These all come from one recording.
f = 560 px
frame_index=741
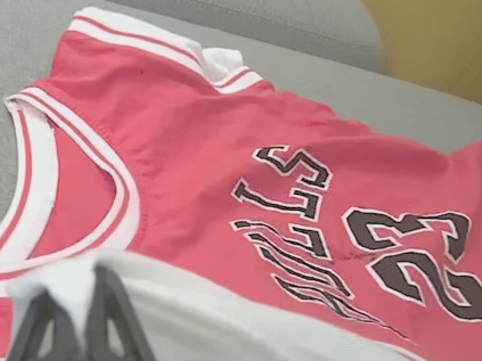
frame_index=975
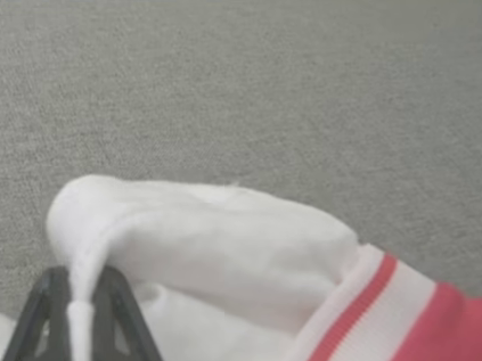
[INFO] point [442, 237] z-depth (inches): 8.0
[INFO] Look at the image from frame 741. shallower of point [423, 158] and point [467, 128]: point [423, 158]
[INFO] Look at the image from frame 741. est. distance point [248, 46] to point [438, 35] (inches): 15.2
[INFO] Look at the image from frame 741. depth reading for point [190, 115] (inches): 14.4
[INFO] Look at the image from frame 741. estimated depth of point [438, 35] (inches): 32.7
